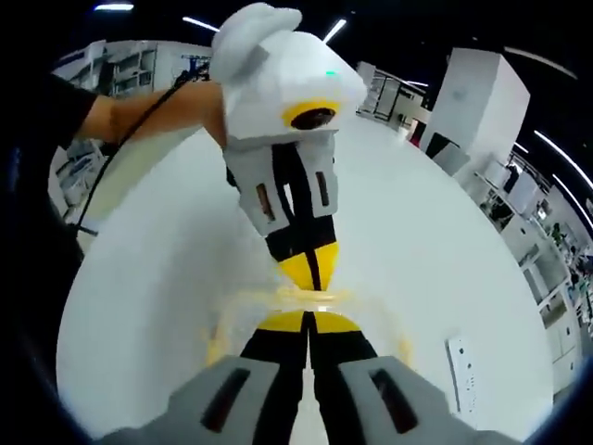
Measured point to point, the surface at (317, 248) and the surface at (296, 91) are 10.8 cm apart.
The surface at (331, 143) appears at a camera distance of 14.0 cm.
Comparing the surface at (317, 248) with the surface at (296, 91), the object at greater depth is the surface at (317, 248).
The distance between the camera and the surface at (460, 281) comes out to 28.9 cm.
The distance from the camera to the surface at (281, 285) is 22.9 cm.
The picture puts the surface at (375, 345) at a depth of 18.9 cm.
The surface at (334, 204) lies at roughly 14.8 cm from the camera.
